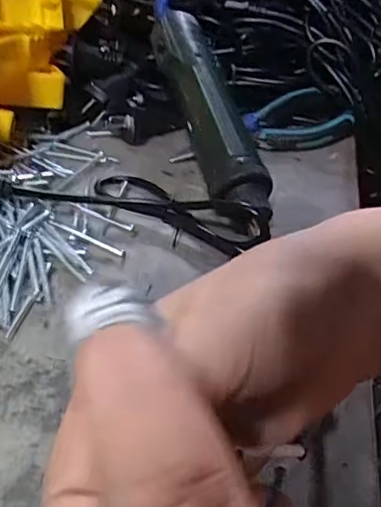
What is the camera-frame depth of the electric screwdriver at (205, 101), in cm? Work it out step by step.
Opposite edges: (170, 9), (267, 218)
Actual span across the line of sight: about 16.8 cm
Apparent span = sqrt((267 - 170)^2 + (218 - 9)^2) = 230 px
Focal length: about 550 px
Distance = focal length * actual span / apparent span = 550 * 16.8 / 230 = 40.2 cm
